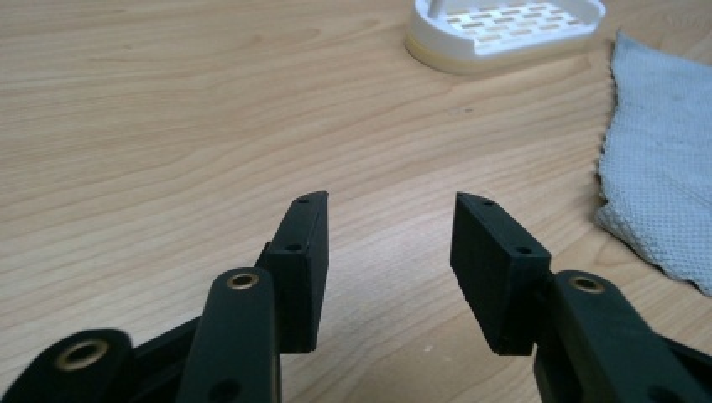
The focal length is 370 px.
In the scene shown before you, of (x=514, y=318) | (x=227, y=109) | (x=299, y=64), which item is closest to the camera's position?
(x=514, y=318)

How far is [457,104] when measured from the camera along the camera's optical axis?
0.728ft

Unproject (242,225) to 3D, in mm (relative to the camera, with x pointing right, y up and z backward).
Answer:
(-47, -10, -152)

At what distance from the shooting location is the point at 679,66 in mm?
283

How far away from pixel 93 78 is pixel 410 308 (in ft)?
0.68

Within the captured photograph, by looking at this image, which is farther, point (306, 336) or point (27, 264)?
point (27, 264)

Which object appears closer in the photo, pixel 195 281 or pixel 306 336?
pixel 306 336

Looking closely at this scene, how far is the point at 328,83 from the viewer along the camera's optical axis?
0.22 metres

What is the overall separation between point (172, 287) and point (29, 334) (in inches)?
1.69

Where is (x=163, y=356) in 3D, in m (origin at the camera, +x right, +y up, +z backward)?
(-0.033, -0.026, -0.061)

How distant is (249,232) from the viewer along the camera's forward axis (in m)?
0.15

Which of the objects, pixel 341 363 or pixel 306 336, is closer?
pixel 306 336

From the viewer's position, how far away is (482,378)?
126mm

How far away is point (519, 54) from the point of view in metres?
0.25

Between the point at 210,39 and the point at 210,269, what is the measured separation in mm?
168

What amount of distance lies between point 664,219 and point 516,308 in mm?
157

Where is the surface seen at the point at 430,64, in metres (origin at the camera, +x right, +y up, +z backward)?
(0.050, 0.091, -0.242)

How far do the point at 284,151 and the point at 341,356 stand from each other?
10.1 cm

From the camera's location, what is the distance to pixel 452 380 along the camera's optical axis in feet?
0.41

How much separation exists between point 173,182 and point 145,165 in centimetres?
1.7

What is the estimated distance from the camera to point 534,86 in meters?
0.24

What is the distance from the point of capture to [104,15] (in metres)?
0.24

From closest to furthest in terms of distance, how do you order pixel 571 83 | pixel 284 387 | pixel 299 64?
1. pixel 284 387
2. pixel 299 64
3. pixel 571 83
